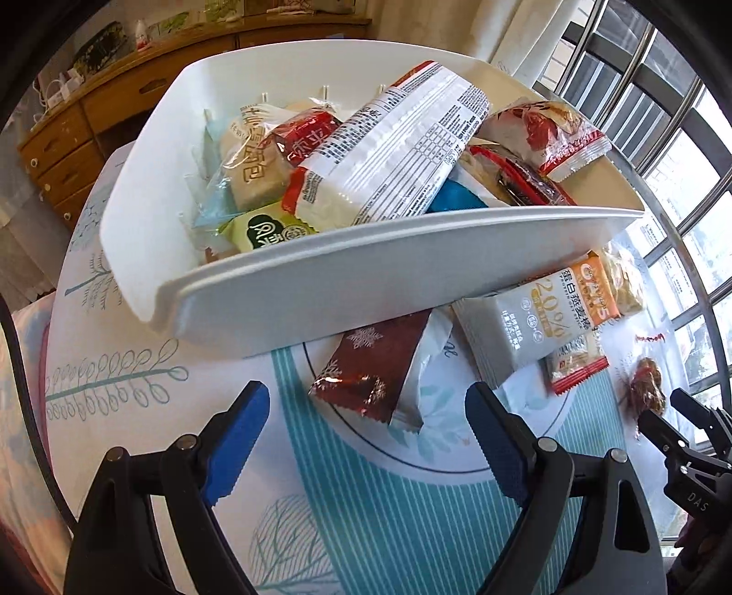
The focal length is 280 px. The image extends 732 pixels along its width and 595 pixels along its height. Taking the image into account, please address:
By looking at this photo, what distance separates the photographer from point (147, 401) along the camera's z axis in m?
0.114

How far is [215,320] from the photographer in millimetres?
79

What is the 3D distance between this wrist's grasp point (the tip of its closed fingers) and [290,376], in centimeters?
3.6

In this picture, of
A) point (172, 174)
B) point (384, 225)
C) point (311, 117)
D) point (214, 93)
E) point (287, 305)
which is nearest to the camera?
point (384, 225)

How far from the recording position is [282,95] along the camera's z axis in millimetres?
202

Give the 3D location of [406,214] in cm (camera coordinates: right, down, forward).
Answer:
(1.8, -4.0, 11.3)

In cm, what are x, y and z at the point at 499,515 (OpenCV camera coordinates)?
(7.4, 11.3, 11.1)

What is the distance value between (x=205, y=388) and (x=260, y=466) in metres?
0.048

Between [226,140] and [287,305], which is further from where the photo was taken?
[226,140]

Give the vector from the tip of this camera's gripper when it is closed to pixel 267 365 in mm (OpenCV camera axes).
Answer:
(-48, -7, 3)

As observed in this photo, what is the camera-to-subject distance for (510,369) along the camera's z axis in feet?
0.435

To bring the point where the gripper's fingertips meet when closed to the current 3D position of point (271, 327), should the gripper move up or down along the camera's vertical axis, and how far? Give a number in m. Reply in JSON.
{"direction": "up", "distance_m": 0.028}

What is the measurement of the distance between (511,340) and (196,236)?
0.614 feet

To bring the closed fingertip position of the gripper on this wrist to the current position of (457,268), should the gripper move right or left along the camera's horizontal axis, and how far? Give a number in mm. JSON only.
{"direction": "right", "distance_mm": 36}

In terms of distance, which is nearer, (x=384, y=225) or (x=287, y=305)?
(x=384, y=225)

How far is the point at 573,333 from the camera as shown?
130 mm

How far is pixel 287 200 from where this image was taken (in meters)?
0.122

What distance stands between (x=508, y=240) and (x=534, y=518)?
0.090m

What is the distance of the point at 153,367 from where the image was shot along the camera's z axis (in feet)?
0.403

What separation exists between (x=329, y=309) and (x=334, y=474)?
0.258 ft

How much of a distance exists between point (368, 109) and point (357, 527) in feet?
0.670

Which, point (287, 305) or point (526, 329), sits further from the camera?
point (526, 329)

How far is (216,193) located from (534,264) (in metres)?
0.195

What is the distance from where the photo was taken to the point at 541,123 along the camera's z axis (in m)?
0.138

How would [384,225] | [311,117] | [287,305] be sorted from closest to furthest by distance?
[384,225]
[287,305]
[311,117]

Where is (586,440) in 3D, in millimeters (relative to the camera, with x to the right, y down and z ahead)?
(153, 89, 133)

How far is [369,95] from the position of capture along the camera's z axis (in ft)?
0.753
